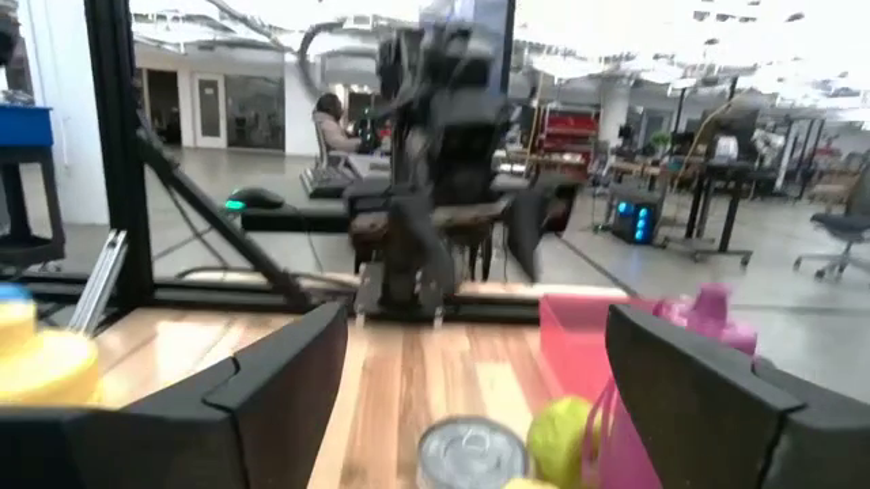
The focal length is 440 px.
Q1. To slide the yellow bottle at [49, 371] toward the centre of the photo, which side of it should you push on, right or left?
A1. left

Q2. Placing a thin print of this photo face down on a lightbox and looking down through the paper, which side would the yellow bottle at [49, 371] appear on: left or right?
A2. right

